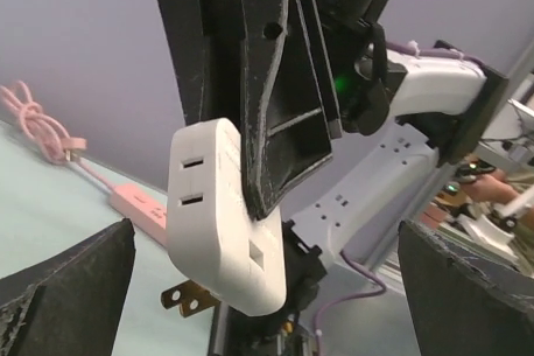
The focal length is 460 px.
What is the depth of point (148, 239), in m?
0.65
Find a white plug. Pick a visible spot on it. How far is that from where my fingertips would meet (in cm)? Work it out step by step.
Where the fingertips would meet: at (264, 234), depth: about 14.9 cm
White plug: at (227, 252), depth: about 12.9 cm
Ahead = object depth - fingertip depth = 12.9 - 14.9 = -2.0 cm
Right of the fingertips: about -1.0 cm
Down from the fingertips: about 0.3 cm
Straight-line distance = sqrt(ahead^2 + right^2 + down^2) = sqrt((-2.0)^2 + (-1.0)^2 + 0.3^2) = 2.3 cm
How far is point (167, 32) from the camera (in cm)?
20.6
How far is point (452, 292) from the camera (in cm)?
10.5
